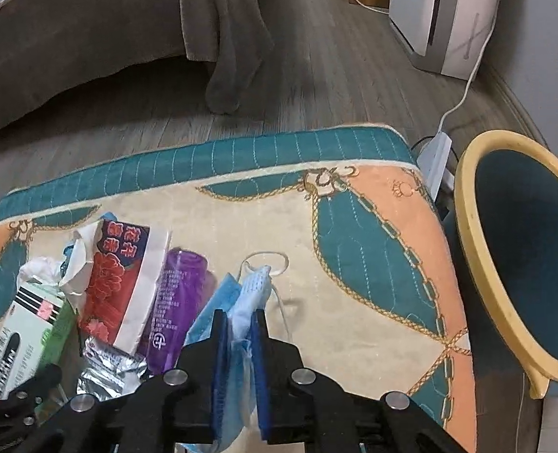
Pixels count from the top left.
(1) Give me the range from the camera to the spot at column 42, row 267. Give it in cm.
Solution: approx. 21.4cm
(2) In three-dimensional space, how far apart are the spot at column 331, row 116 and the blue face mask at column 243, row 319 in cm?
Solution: approx. 62.5cm
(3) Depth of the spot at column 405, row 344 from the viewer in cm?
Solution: approx. 17.9cm
